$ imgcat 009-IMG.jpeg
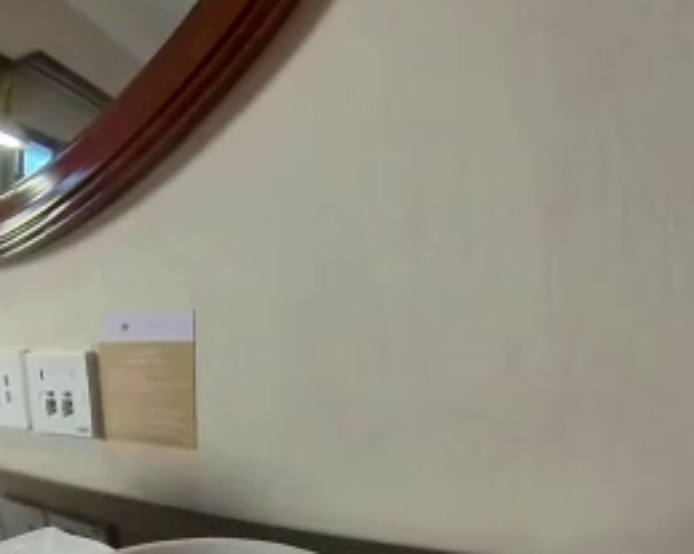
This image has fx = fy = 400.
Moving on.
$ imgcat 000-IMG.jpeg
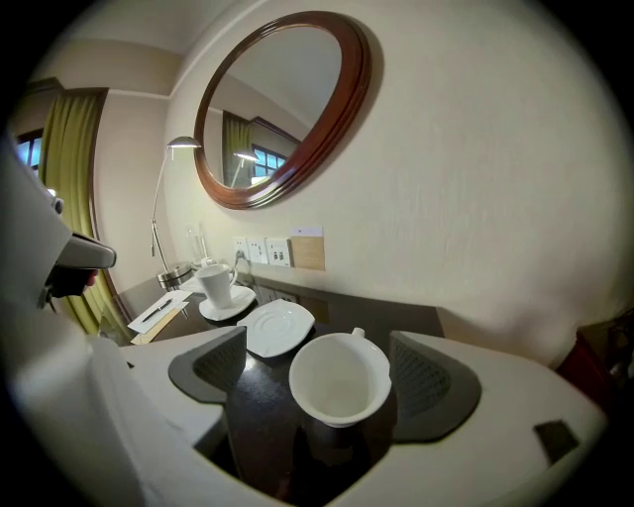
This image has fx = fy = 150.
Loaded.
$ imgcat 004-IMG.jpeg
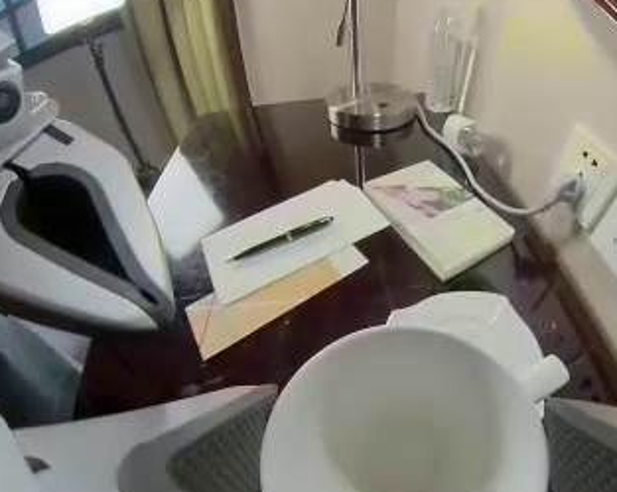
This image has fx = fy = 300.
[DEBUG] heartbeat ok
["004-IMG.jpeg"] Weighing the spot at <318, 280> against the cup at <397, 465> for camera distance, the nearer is the cup at <397, 465>.
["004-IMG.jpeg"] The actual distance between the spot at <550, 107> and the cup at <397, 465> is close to 40.3 cm.
